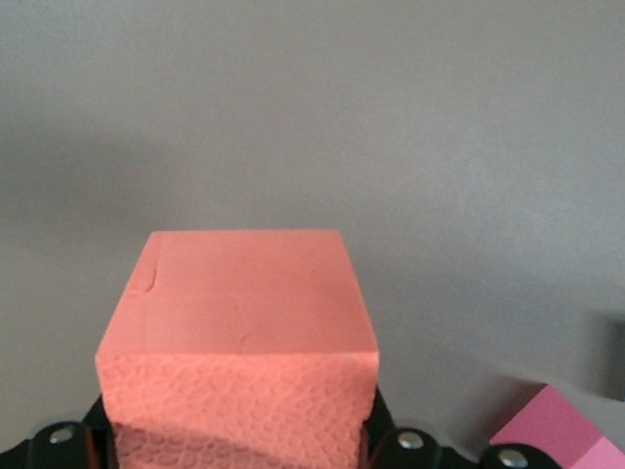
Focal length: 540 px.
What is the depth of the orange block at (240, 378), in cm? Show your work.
Physical span ≈ 5.9 cm
Endpoints: (99, 378), (375, 378)
Span in pixels = 375 - 99 = 276 px
Distance from the camera = focal length · physical span / span in pixels = 540 · 5.9 / 276 = 11.5 cm
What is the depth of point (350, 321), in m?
0.124
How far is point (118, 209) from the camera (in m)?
0.331
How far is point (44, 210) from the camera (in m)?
0.328
